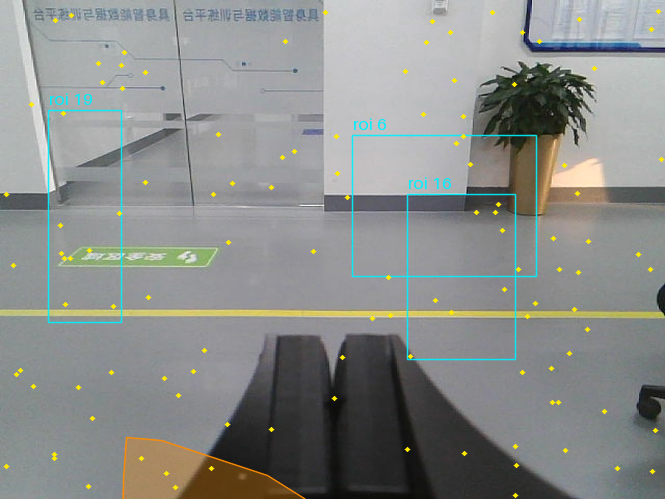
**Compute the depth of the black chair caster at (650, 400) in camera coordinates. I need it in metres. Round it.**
1.5m

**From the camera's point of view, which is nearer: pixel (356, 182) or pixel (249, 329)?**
pixel (249, 329)

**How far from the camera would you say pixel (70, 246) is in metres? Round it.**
2.8m

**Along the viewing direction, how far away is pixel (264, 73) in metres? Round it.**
3.2m

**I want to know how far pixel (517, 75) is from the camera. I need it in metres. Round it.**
3.1m

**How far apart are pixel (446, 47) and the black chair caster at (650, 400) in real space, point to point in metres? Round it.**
2.3m

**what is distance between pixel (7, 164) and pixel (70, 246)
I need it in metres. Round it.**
1.0m

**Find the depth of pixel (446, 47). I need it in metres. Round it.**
3.1m

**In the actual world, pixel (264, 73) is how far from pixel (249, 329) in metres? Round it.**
1.9m

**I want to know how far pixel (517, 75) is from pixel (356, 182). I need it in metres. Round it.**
1.2m

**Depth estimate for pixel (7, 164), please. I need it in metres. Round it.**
3.3m

